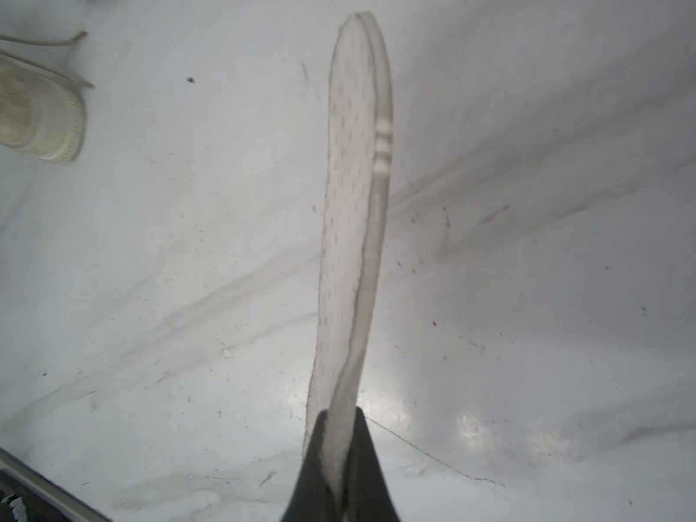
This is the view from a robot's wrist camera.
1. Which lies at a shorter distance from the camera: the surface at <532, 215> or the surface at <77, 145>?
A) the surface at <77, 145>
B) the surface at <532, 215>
B)
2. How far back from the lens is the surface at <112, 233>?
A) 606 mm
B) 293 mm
B)
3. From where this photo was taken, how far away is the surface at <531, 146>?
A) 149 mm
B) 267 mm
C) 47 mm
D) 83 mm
A)
